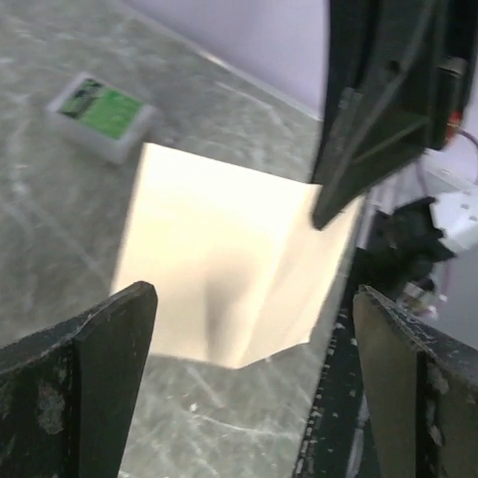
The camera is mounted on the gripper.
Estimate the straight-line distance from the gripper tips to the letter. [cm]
6cm
